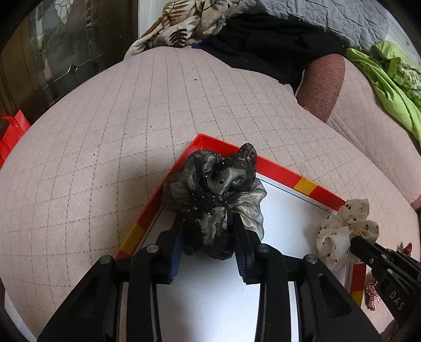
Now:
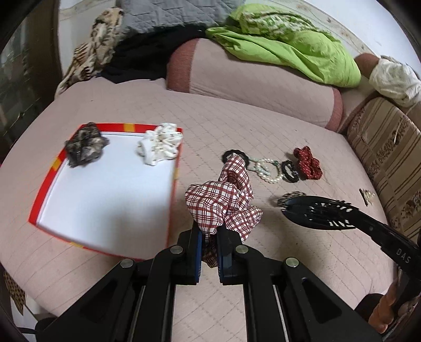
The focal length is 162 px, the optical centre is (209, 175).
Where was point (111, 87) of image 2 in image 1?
[226, 70]
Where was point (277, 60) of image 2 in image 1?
[410, 126]
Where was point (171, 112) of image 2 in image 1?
[330, 161]
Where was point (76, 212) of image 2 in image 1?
out of view
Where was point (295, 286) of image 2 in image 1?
on the gripper
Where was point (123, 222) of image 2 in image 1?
out of view
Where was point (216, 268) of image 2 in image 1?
out of view
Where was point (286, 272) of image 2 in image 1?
on the gripper
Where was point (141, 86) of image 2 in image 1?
[273, 87]
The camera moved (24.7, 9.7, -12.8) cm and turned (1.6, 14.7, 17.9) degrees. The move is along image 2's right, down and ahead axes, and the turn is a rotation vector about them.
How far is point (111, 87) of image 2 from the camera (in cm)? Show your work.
Match in image 1: (226, 70)
Lens distortion: too large to triangulate
Depth by eye ≈ 46.6 cm
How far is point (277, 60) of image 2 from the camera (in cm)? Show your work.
Match in image 1: (410, 126)
Lens distortion: too large to triangulate
Depth by eye ≈ 44.6 cm
